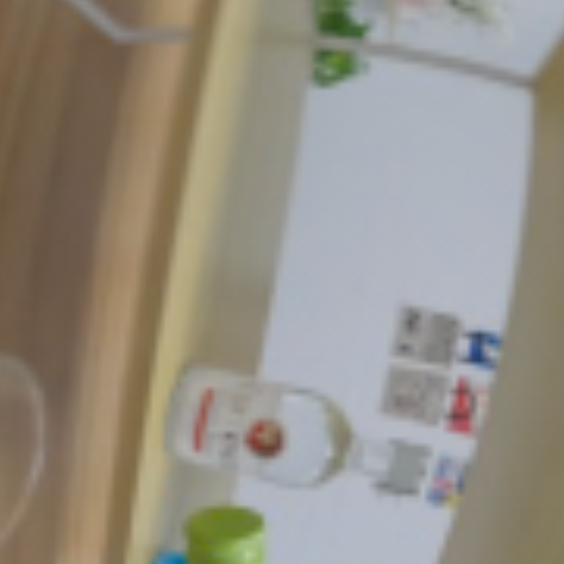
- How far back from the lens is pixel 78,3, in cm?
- 33.3 cm.
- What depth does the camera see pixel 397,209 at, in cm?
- 198.3 cm.
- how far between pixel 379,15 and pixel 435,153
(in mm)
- 598 mm.
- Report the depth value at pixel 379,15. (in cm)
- 155.9 cm.
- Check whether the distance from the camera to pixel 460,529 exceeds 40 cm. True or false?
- False.
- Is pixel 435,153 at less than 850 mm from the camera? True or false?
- False.
